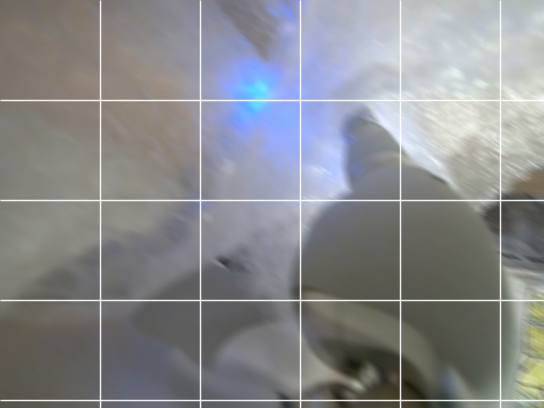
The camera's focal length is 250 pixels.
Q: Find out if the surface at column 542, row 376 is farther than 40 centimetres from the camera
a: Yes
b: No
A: a
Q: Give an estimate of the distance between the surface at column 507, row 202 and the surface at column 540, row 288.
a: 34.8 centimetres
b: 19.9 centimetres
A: b
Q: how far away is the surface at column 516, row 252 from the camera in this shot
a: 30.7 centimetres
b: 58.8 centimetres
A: b
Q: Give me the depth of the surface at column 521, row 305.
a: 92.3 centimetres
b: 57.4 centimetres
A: b
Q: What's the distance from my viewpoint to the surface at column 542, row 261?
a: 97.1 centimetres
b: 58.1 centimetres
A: b
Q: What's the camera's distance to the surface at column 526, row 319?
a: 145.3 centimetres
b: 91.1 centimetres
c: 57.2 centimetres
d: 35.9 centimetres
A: c
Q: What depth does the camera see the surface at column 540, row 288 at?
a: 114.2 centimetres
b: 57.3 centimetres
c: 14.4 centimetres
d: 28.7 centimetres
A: b
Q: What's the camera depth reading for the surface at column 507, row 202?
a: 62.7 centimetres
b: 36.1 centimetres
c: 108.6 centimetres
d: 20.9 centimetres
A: a
